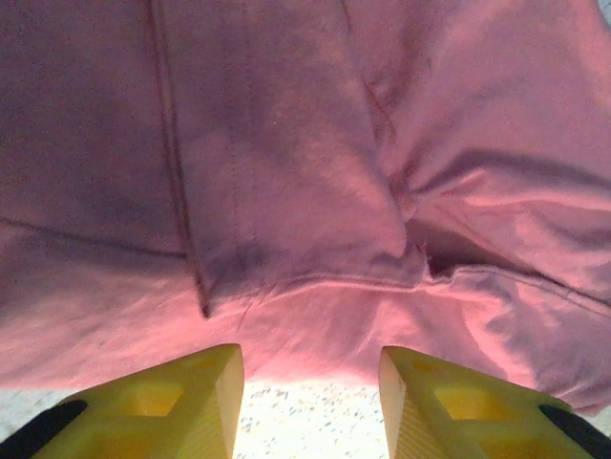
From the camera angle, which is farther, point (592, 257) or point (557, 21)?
point (592, 257)

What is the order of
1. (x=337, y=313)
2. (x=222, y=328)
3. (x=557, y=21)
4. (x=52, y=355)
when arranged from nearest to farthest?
(x=52, y=355)
(x=222, y=328)
(x=337, y=313)
(x=557, y=21)

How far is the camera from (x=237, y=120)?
0.122 meters

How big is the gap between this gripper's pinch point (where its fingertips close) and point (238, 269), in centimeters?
4.7

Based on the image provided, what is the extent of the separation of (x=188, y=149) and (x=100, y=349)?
6.7 cm

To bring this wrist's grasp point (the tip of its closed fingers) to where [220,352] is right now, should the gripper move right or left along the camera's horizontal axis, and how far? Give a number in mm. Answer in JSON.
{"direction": "left", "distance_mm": 20}

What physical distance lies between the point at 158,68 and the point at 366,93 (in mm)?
76

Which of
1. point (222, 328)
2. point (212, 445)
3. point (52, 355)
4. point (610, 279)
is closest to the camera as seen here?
point (212, 445)

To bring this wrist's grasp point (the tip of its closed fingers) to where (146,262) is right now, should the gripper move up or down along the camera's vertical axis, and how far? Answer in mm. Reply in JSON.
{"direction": "up", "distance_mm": 24}

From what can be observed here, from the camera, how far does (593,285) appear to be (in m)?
0.291

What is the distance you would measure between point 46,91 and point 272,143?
67 millimetres

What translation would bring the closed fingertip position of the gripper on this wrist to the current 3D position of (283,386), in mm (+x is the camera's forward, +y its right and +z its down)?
(102, -13, 49)

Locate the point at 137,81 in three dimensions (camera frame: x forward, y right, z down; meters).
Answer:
(0.113, -0.051, -0.045)

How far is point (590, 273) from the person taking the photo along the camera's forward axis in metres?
0.280

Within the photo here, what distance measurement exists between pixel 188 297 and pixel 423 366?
0.077m

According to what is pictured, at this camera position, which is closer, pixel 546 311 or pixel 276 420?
pixel 276 420

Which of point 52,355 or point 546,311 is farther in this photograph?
point 546,311

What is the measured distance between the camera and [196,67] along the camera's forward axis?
0.117 meters

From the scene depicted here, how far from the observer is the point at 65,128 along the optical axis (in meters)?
0.105

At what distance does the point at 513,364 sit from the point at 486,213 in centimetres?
13.6

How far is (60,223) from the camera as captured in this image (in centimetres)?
10.6

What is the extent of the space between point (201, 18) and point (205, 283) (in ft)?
0.272

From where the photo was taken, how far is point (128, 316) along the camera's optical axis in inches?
4.51

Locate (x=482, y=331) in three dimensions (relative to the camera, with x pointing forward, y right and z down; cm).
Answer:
(23.3, 11.2, 6.5)

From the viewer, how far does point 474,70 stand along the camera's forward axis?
0.560ft

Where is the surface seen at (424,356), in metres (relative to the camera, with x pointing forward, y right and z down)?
(0.083, 0.027, 0.028)

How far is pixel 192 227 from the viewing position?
11.9cm
